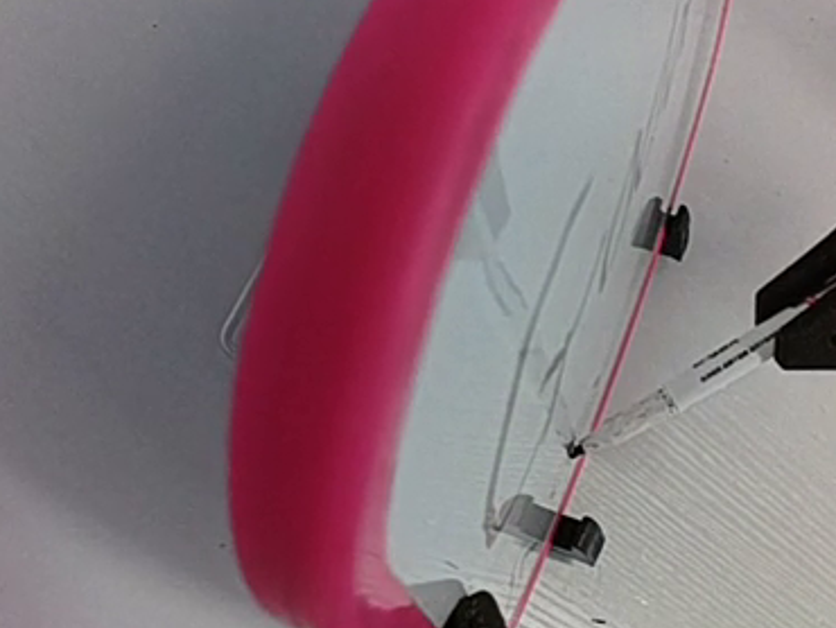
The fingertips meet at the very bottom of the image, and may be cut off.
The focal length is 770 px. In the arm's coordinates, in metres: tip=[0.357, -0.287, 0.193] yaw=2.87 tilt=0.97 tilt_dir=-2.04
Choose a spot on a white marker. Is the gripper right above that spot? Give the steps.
White marker: pixel (733, 360)
Spot straight below the gripper: (433, 617)
Offset right in the picture ≈ 0.106 m
Offset up in the picture ≈ 0.065 m
Picture right, in the arm's axes = (cos(yaw), sin(yaw)) = (cos(2.87), sin(2.87)) = (-0.963, 0.268)
Picture up, in the arm's axes = (-sin(yaw), cos(yaw)) = (-0.268, -0.963)
Move = offset right · picture right + offset up · picture up = 0.106 · (-0.963, 0.268) + 0.065 · (-0.268, -0.963) = (-0.119, -0.034) m
Goal = tip + move = (0.357, -0.287) + (-0.119, -0.034) = (0.238, -0.321) m
Distance to move = √((-0.119)² + (-0.034)²) = 0.124 m
Lined up (within 0.02 m)? 0.124 ≥ 0.02, so no
